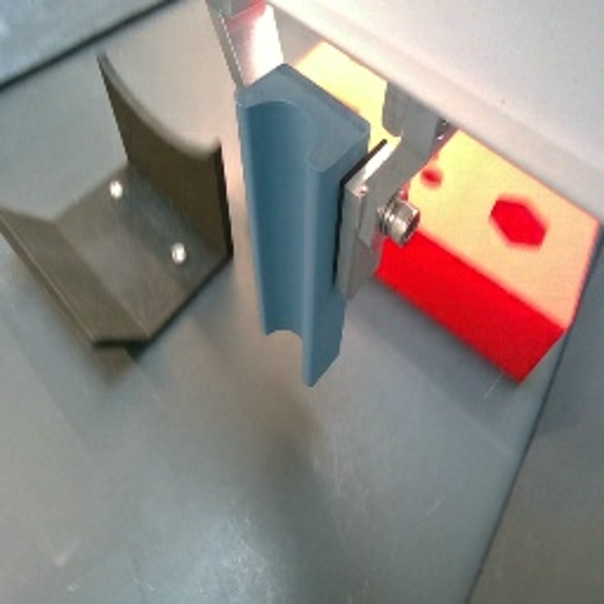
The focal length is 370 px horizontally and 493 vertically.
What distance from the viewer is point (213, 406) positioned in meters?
0.221

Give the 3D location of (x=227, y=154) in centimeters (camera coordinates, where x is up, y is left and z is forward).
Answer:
(9.8, 6.0, 32.6)

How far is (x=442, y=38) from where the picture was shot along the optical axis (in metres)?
0.064

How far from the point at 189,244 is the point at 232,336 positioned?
66mm

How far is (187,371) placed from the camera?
231 mm

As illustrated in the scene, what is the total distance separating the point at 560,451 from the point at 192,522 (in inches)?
7.76

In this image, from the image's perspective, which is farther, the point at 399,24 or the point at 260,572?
the point at 260,572

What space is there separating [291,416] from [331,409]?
2.5 cm

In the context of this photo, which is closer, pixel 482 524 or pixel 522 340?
pixel 482 524

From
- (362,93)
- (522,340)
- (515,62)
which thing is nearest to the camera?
(515,62)

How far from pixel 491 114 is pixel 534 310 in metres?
0.173

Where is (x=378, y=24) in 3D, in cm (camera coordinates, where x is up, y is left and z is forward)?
(4.1, -1.7, 7.3)

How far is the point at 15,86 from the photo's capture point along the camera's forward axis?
36.4cm

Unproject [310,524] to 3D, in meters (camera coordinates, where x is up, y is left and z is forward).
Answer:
(-0.088, -0.008, 0.194)

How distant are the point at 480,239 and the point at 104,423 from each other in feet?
0.779

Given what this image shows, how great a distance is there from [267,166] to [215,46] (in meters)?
0.345

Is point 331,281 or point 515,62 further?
point 331,281

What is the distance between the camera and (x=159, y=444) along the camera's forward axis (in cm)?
21.0

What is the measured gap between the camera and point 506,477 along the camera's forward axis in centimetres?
20.7

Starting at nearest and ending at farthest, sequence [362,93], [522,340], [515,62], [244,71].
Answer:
1. [515,62]
2. [244,71]
3. [522,340]
4. [362,93]

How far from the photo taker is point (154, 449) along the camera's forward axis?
0.686 feet

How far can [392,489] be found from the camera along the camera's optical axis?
203 millimetres

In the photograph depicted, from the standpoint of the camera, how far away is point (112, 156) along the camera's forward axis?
0.320m
